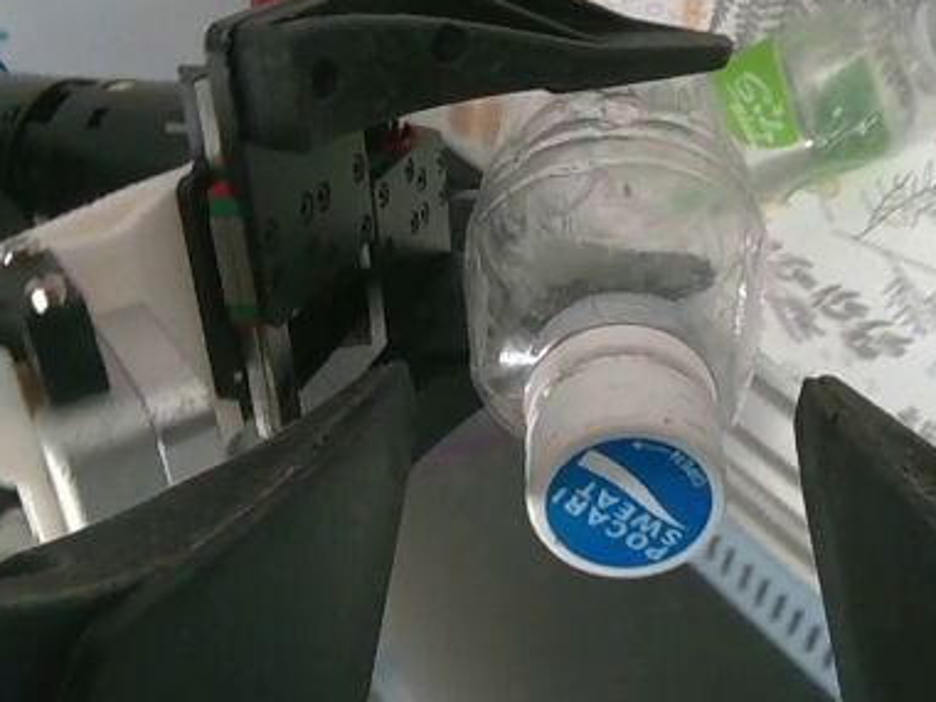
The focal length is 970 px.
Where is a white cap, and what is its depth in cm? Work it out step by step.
Pixel: (621, 397)
Opposite edges: (624, 326), (624, 577)
Apparent size = 577 − 326 = 251 px
Real size ≈ 3.8 cm
Depth = focal length × real size / apparent size = 970 × 3.8 / 251 = 14.7 cm
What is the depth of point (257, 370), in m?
0.203
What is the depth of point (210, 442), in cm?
14.8
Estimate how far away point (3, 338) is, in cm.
13.6
